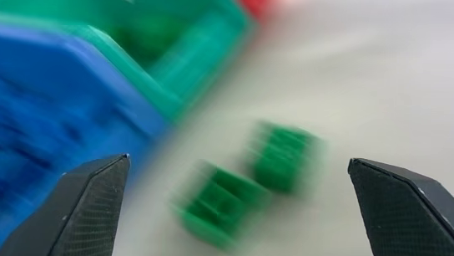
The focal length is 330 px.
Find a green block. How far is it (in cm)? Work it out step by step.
Location: (215, 214)
Edges: (198, 236), (241, 177)
Size in the image = √((241 - 198)² + (236 - 177)²) = 73 px
Actual size ≈ 3.7 cm
Distance = focal length × actual size / size in the image = 330 × 3.7 / 73 = 16.7 cm
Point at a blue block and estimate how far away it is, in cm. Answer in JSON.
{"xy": [42, 105], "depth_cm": 21.7}
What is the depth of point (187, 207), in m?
0.17
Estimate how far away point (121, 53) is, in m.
0.18
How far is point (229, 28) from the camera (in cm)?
25.4
